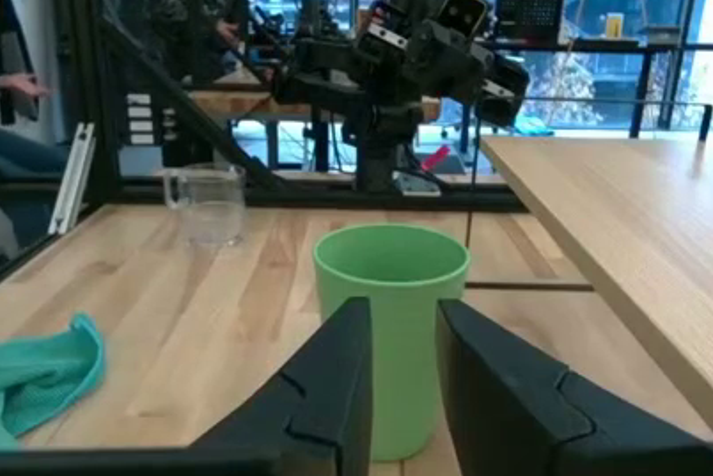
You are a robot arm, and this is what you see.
Q: In gripper-forward terms, how far away is the green cup at (x=394, y=263) from the tips in cm?
A: 23.1 cm.
